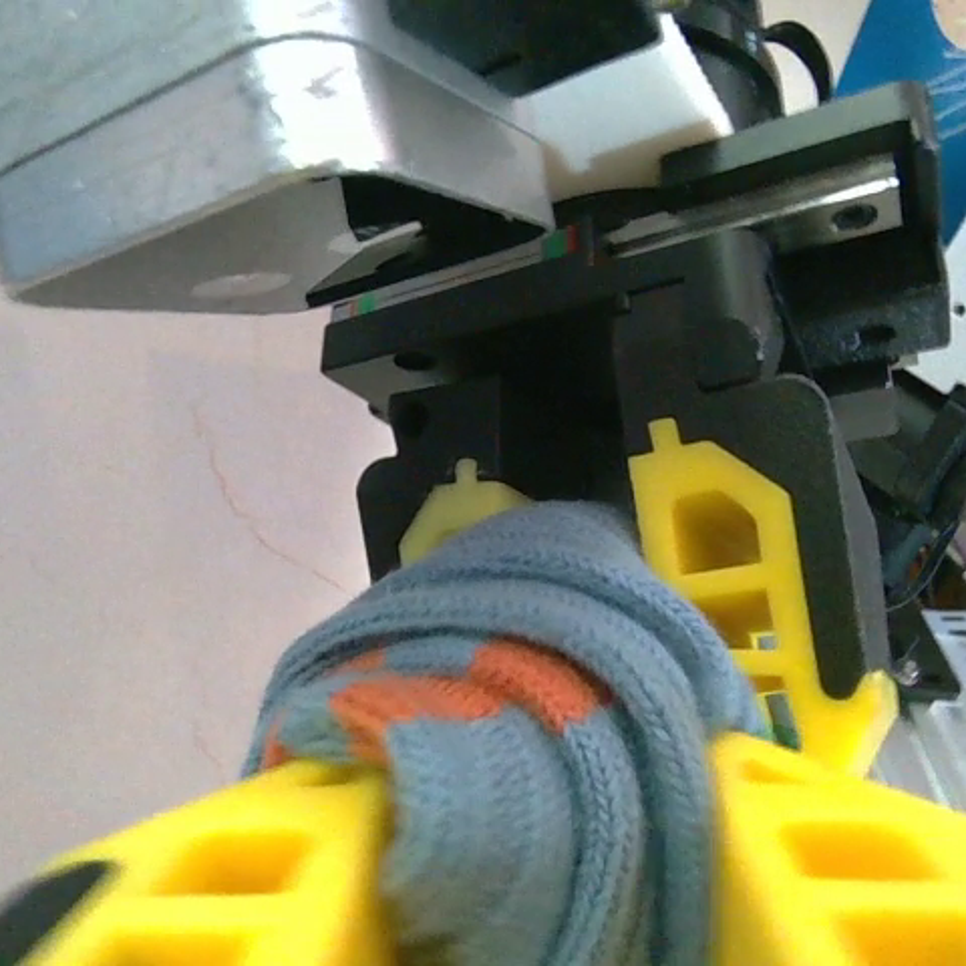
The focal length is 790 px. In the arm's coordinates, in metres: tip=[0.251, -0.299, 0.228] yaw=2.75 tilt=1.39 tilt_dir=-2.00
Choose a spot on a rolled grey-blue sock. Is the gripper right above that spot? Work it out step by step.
Rolled grey-blue sock: pixel (540, 604)
Going straight down, the gripper lands at: (553, 776)
Error right in the image: about -0.006 m
Error up in the image: about 0.002 m
Image right, in the arm's axes = (cos(yaw), sin(yaw)) = (cos(2.75), sin(2.75)) = (-0.924, 0.382)
Image up, in the arm's axes = (-sin(yaw), cos(yaw)) = (-0.382, -0.924)
Move = error right * image right + error up * image up = -0.006 * (-0.924, 0.382) + 0.002 * (-0.382, -0.924) = (0.005, -0.004) m
New position = tip + move = (0.251, -0.299) + (0.005, -0.004) = (0.256, -0.303) m
Length of the move = sqrt(0.005^2 + (-0.004)^2) = 0.006 m
Lined up (within 0.02 m)? 0.006 < 0.02, so yes
